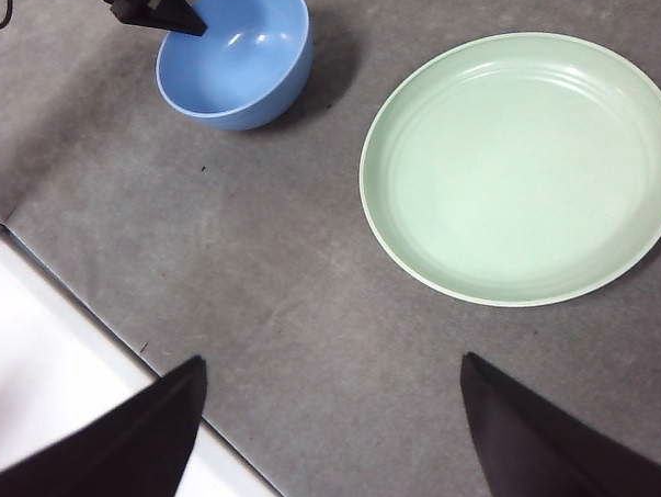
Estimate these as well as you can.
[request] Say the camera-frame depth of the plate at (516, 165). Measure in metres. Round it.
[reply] ~0.35 metres
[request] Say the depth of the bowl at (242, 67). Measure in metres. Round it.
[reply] ~0.46 metres
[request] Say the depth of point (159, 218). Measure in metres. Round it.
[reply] ~0.43 metres
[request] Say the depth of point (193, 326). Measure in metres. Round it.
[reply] ~0.39 metres
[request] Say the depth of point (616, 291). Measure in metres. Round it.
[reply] ~0.30 metres
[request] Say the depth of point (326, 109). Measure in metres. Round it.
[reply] ~0.42 metres
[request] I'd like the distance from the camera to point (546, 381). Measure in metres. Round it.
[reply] ~0.30 metres
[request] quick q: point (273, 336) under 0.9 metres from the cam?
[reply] yep
